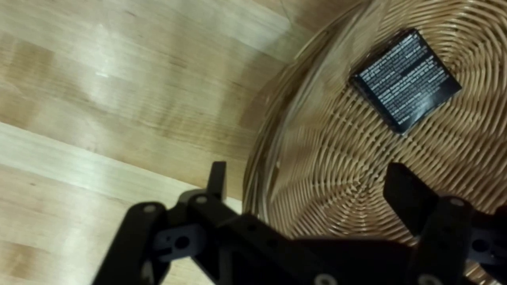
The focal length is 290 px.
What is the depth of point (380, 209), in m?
0.234
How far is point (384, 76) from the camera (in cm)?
19.1
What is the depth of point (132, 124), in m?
0.194
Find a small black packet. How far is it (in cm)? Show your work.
Location: (408, 80)
Edges: (380, 52), (430, 112)
Apparent size = √((430 − 380)² + (112 − 52)²) = 78 px
Real size ≈ 5.5 cm
Depth = focal length × real size / apparent size = 290 × 5.5 / 78 = 20.4 cm
